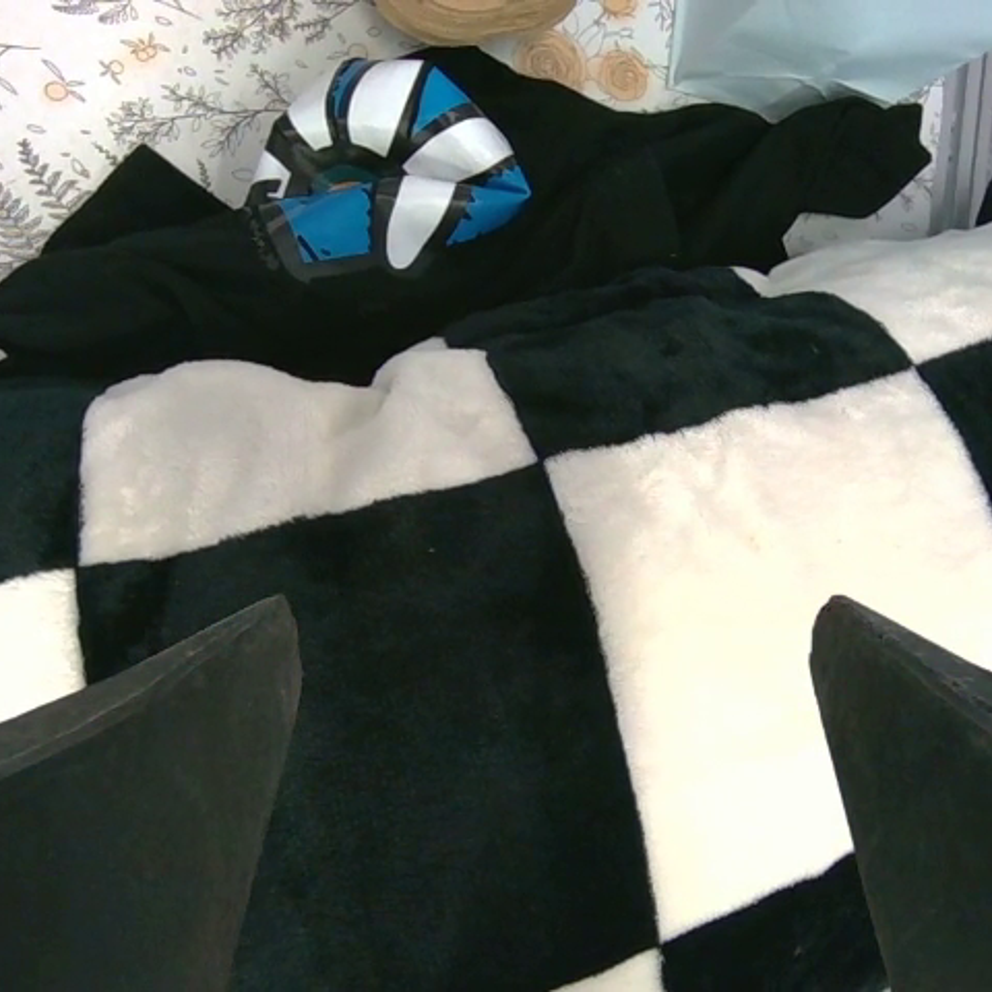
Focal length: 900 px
Prompt: State the distance between the gripper fingertips and the black-and-white checkered blanket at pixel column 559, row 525.
Response: 12.9 centimetres.

